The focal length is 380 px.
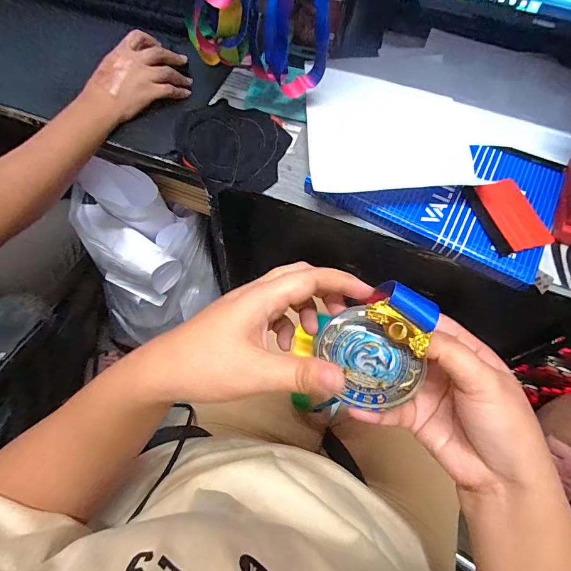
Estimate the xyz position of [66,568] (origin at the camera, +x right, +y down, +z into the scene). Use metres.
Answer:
(-0.119, 0.154, 0.204)

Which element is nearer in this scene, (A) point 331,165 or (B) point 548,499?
(B) point 548,499

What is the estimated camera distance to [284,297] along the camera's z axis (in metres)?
0.23

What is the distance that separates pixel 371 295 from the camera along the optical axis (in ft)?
0.83

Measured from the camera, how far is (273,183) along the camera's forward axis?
1.620 feet

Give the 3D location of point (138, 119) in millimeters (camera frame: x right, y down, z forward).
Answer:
(-202, -229, 523)

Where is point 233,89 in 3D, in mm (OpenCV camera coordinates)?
(-80, -303, 587)

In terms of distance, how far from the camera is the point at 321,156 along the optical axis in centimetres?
49.0

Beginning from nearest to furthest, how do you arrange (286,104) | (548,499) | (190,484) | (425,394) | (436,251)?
(548,499), (425,394), (190,484), (436,251), (286,104)

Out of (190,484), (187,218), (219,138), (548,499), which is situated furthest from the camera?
(187,218)

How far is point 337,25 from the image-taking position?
574 millimetres

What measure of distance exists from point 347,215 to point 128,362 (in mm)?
330

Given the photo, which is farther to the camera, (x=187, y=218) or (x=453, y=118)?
(x=187, y=218)

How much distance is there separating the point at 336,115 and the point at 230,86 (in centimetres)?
17.8

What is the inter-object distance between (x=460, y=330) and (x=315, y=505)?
0.20 metres

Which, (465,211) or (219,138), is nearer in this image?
(465,211)

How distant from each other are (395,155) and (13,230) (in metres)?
0.48

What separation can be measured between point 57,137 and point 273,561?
490 millimetres

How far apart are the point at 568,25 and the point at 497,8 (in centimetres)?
10.2

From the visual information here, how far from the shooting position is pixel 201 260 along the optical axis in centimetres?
68.6

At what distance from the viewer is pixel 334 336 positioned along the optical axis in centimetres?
25.0

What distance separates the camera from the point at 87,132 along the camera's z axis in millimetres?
478

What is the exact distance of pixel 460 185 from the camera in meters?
0.46
